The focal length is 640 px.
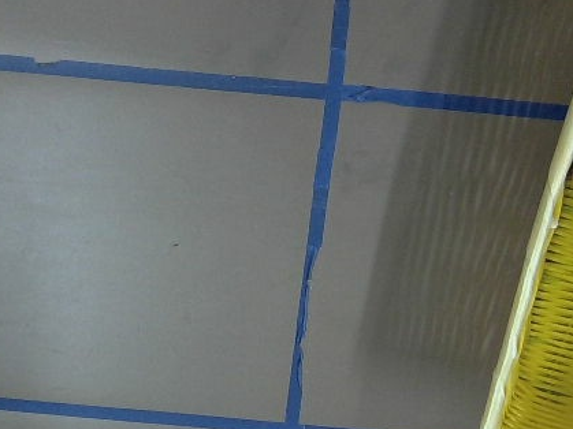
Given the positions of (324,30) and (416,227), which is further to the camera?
(416,227)

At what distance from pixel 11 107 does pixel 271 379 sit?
0.830 ft

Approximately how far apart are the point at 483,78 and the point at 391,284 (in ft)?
0.478

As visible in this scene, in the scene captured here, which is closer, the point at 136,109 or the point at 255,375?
the point at 136,109

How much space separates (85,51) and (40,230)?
0.399 ft

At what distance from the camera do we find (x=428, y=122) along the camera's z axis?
1.359 feet

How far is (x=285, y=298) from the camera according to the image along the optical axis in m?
0.434

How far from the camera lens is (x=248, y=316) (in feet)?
1.428

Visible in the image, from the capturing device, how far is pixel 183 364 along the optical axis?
440 mm

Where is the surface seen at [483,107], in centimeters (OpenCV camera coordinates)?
(12.5, -6.8, 41.4)

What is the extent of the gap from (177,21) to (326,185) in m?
0.140

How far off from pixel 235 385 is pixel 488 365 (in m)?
0.178

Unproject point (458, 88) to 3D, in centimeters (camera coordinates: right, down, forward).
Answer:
(10.9, -8.0, 41.1)

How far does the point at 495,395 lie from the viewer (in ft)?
1.261

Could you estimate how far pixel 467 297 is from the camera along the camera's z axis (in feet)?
1.442

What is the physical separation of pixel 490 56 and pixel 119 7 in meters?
0.233

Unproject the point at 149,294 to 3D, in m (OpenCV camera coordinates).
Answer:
(-0.094, 0.055, 0.429)

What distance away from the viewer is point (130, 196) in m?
0.415

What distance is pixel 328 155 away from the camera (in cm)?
41.5

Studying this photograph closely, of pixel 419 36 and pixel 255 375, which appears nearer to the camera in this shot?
pixel 419 36

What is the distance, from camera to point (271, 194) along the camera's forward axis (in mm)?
419
